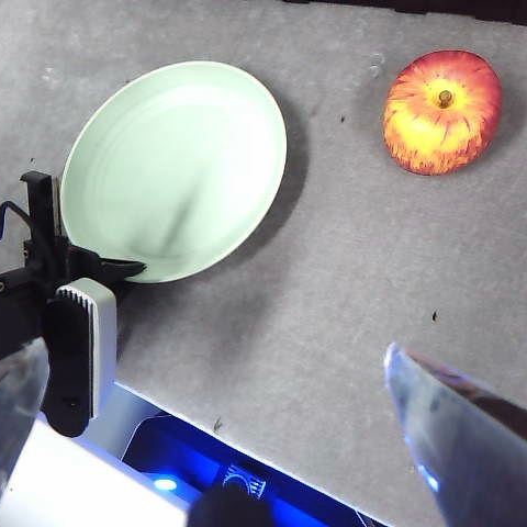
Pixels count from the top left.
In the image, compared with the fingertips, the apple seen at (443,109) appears higher.
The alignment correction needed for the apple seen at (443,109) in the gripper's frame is 13.3 centimeters right and 5.0 centimeters up.
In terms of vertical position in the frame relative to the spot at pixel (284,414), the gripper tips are further up.
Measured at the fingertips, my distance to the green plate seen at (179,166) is 31.6 centimeters.
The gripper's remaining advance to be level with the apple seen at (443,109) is 19.4 centimeters.
